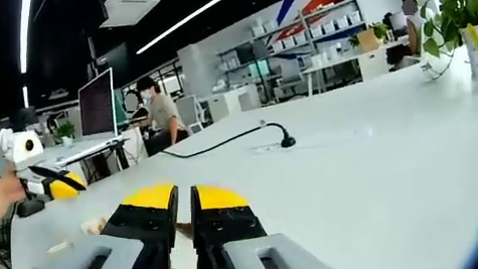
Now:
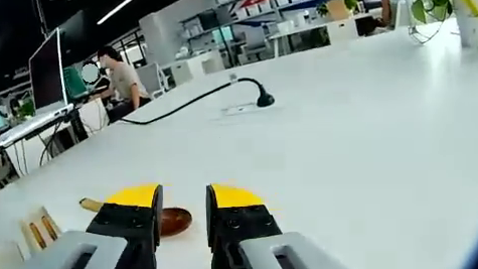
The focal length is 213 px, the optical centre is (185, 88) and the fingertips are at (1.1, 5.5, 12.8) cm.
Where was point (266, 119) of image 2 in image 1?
[289, 157]
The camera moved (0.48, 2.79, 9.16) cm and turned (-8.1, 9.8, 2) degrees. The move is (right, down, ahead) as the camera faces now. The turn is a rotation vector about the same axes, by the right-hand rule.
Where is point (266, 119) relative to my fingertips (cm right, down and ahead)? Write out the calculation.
Same point in image 1: (289, 157)
Lens distortion: too large to triangulate
Estimated depth: about 34.4 cm
Right of the camera: about 13.8 cm
Down from the camera: about 5.2 cm
From the fingertips = (right, down, depth) - fingertips = (13.8, 5.2, 34.4) - (1.1, 5.5, 12.8) = (12.7, -0.3, 21.6) cm
Is that point where the fingertips would close? no
